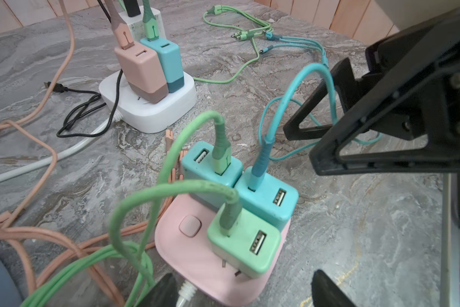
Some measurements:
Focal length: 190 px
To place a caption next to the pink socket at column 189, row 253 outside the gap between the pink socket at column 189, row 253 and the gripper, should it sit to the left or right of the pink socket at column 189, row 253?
left

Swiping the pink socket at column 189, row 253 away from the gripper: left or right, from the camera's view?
left

